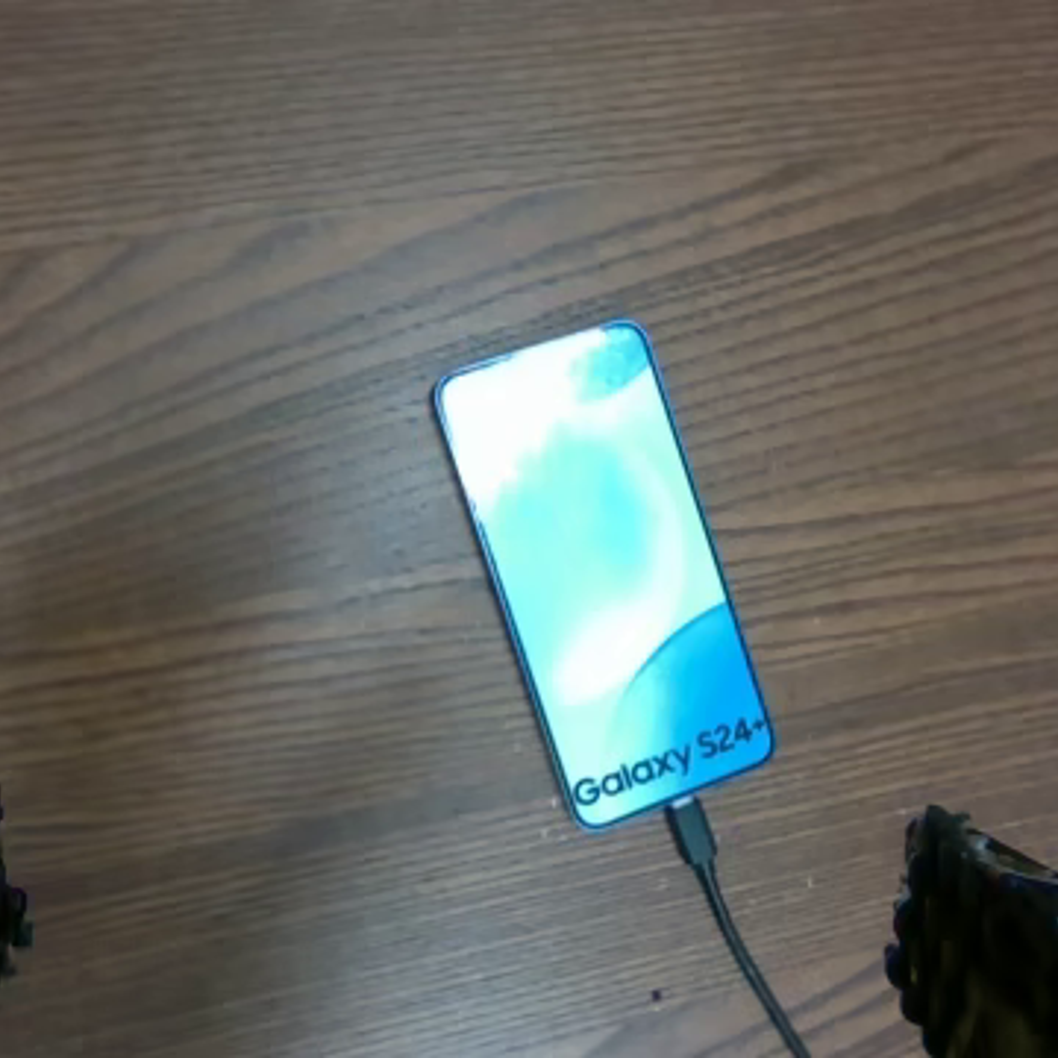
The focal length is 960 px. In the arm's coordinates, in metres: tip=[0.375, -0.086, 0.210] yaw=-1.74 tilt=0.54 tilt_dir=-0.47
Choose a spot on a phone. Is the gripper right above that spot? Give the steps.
Phone: pixel (553, 412)
Spot straight below the gripper: (338, 669)
Offset right in the picture ≈ 0.068 m
Offset up in the picture ≈ 0.085 m
Picture right, in the arm's axes = (cos(yaw), sin(yaw)) = (cos(-1.74), sin(-1.74)) = (-0.168, -0.986)
Picture up, in the arm's axes = (-sin(yaw), cos(yaw)) = (0.986, -0.168)
Move = offset right × picture right + offset up × picture up = 0.068 × (-0.168, -0.986) + 0.085 × (0.986, -0.168) = (0.072, -0.081) m
Target = tip + move = (0.375, -0.086) + (0.072, -0.081) = (0.447, -0.167) m
Length of the move = √(0.072² + (-0.081)²) = 0.108 m
Lined up (within 0.02 m)? 0.108 ≥ 0.02, so no
